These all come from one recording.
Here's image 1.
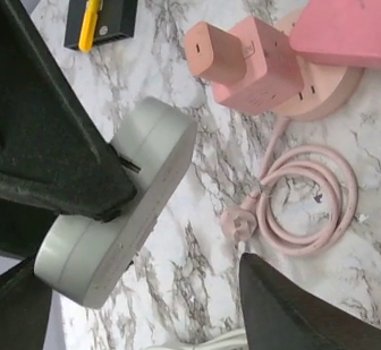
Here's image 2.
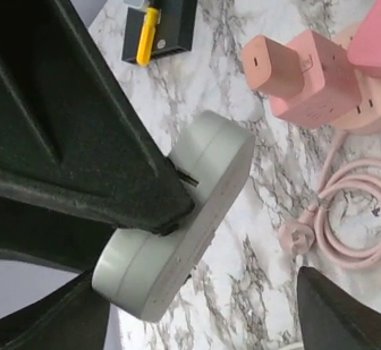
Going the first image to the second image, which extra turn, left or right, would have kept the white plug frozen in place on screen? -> right
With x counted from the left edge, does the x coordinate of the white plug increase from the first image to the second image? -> yes
